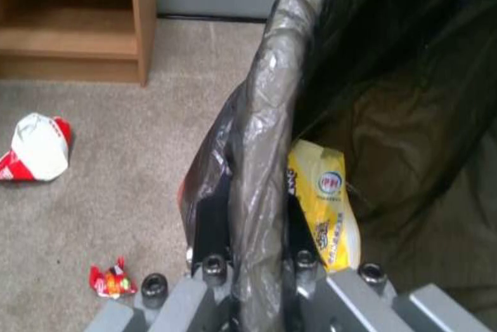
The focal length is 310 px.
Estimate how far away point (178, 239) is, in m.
0.491
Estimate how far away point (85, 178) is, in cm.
54.9
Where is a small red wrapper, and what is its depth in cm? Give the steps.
Pixel: (111, 280)
Endpoints: (90, 286), (127, 275)
Apparent span = sqrt((127 - 90)^2 + (286 - 275)^2) = 39 px
Actual span: about 5.3 cm
Depth = focal length * actual span / apparent span = 310 * 5.3 / 39 = 42.1 cm
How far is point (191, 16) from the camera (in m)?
0.956
